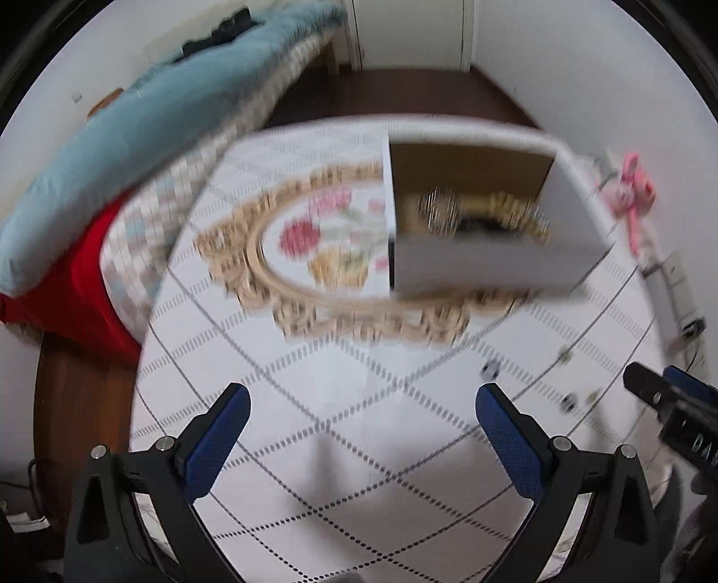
**Tell me the distance from the viewpoint to point (396, 86). Report lengths in cm.**
130.4 cm.

**So how much further back is point (307, 267) than point (448, 398), then? Report lengths in cm.**
5.8 cm.

**Compared to point (441, 449), how much farther from the lens is point (142, 406)? Report lengths in cm.**
2.8 cm.

**Depth estimate for point (528, 290), please. Report lengths in cm.**
20.7 cm.

**Estimate depth: point (263, 260). Report lengths in cm.**
24.7 cm.

